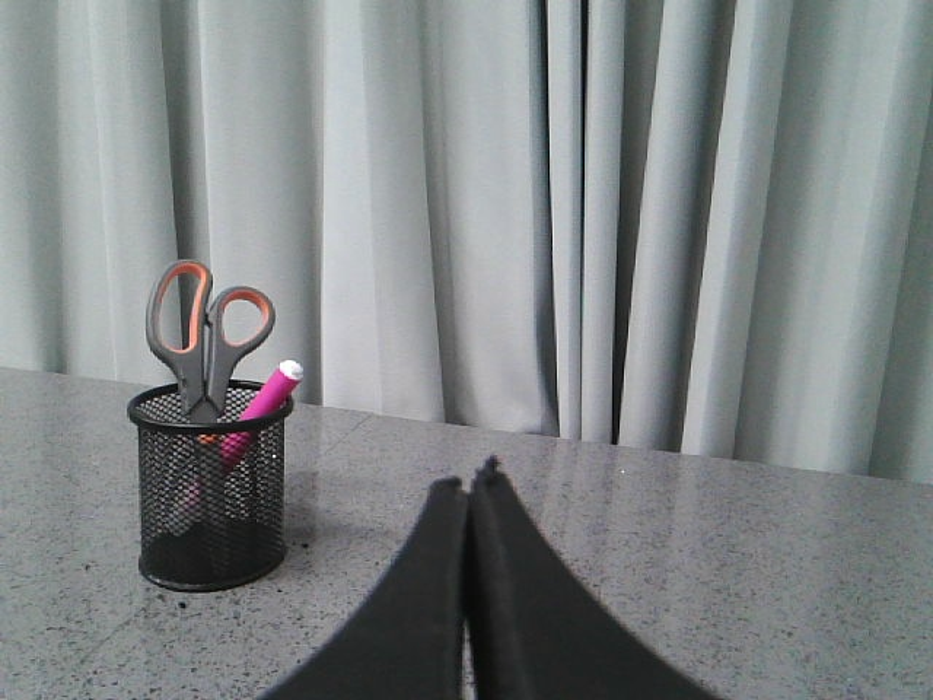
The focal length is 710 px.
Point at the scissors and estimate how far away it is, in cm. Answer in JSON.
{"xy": [201, 372], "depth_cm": 43.8}
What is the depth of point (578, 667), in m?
0.064
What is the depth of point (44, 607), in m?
0.368
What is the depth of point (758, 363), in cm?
67.4
